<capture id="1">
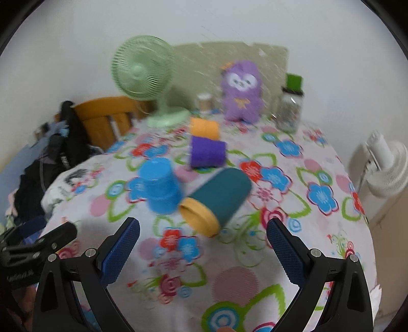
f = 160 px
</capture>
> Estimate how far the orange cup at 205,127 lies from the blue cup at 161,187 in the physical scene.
0.212 m
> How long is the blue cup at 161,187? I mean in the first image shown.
0.091 m
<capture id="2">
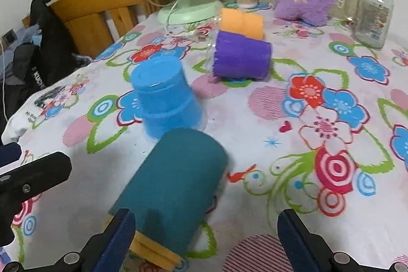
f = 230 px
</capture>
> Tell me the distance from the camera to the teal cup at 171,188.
0.167 m
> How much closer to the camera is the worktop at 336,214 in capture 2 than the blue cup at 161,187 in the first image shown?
0.042 m
